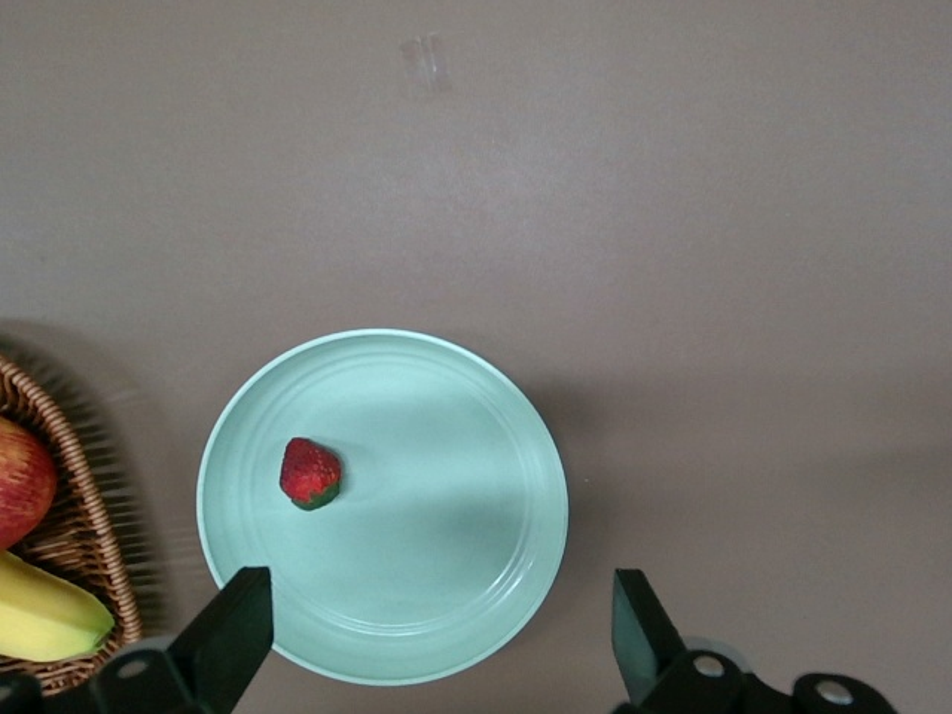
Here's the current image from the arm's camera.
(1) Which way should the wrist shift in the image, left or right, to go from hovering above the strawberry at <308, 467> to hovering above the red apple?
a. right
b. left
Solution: b
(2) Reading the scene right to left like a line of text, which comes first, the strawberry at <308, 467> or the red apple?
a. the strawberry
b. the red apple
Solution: a
